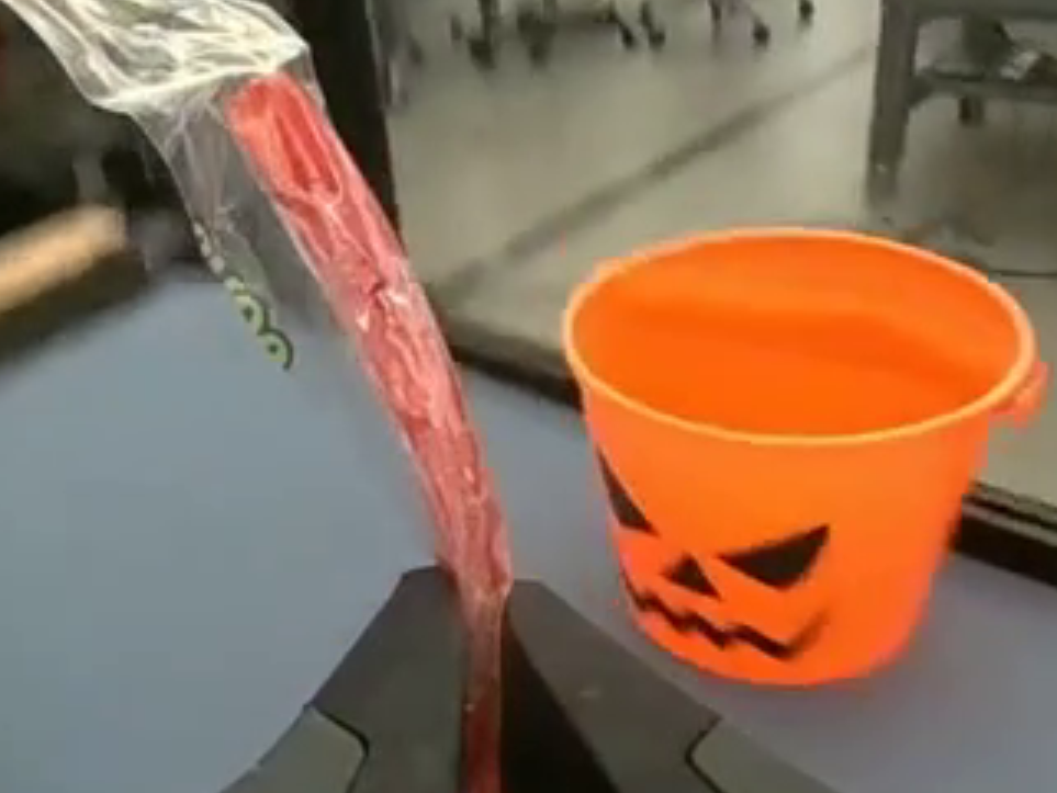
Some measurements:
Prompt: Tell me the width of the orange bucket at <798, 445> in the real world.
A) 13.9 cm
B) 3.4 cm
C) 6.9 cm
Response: A) 13.9 cm

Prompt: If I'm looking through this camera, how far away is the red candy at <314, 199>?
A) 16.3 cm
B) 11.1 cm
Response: B) 11.1 cm

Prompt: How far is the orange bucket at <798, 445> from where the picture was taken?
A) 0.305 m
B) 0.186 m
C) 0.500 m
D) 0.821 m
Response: A) 0.305 m

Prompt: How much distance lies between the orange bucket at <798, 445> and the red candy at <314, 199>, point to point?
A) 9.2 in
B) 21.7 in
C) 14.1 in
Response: A) 9.2 in

